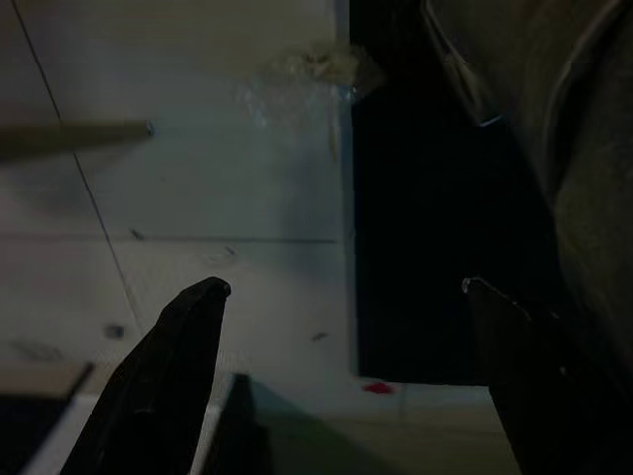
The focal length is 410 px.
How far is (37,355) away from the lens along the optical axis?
0.946 meters

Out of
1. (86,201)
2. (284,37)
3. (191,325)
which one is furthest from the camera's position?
(86,201)

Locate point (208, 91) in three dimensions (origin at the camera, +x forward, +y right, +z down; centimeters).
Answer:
(61.6, -16.5, -22.2)

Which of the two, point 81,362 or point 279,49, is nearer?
point 279,49

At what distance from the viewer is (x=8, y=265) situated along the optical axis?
0.862m

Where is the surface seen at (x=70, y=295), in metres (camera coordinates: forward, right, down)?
(0.868, -0.527, 0.125)

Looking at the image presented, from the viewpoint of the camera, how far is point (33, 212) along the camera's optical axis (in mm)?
813

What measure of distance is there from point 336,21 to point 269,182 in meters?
0.261

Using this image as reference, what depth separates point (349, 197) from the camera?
67.3 cm

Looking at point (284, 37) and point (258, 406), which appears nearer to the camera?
point (284, 37)

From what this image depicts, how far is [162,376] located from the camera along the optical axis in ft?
0.236

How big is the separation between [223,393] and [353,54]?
29.85 inches

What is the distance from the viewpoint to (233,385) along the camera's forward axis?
0.905 metres

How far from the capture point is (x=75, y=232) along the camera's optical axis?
80.6 cm

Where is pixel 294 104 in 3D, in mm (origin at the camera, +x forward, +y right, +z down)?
(602, -33, -197)

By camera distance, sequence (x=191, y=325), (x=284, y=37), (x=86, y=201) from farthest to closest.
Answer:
(x=86, y=201) → (x=284, y=37) → (x=191, y=325)

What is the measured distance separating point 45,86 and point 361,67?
20.39 inches

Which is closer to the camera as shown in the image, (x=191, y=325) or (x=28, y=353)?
(x=191, y=325)

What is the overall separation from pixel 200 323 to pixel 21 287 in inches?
39.47

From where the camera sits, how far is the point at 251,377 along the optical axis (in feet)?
2.941

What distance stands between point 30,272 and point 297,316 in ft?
1.885

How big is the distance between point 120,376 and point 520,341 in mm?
78

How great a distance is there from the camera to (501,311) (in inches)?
3.63
